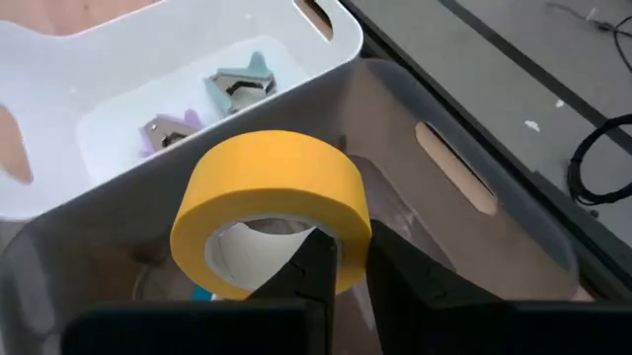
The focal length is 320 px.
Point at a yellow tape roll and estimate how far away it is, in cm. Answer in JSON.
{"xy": [273, 173], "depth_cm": 7.6}
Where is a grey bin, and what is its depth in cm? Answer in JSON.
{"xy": [86, 257], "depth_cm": 16.3}
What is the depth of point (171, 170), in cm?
14.8
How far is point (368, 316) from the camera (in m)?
0.183
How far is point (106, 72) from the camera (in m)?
0.227
